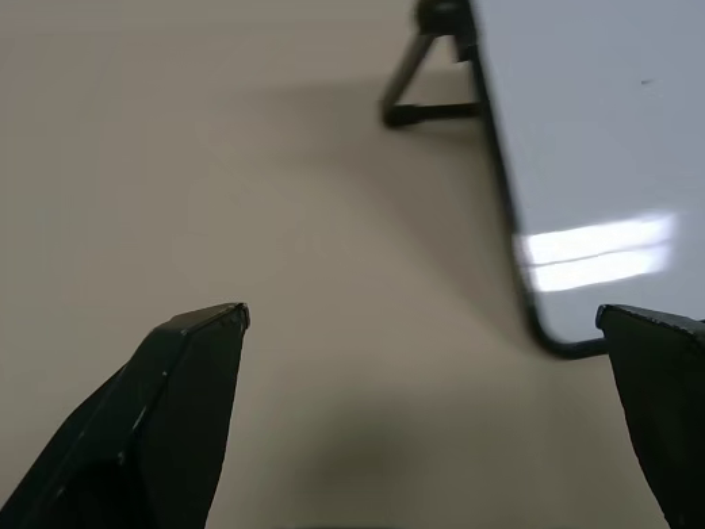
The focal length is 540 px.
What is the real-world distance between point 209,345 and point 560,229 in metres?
0.123

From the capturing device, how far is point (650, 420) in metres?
0.082

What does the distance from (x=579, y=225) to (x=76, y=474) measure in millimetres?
153

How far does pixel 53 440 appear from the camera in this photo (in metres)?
0.063

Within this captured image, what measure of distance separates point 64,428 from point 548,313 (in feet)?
0.421

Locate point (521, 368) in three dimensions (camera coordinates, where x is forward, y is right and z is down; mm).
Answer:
(158, 51, 31)

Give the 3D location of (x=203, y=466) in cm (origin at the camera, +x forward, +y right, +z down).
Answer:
(7.8, -2.2, 2.9)

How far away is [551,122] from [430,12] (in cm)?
5.4

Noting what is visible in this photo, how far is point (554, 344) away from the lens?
0.150m

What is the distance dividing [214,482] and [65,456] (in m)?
0.028

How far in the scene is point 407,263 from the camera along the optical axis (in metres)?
0.191

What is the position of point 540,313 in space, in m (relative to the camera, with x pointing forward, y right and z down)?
(0.154, 0.055, 0.014)

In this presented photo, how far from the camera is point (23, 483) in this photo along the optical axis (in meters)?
0.059

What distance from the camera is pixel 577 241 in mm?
165

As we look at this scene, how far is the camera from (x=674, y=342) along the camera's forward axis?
76 millimetres

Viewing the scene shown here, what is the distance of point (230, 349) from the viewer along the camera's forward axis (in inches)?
3.69

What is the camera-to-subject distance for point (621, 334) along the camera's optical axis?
0.094m
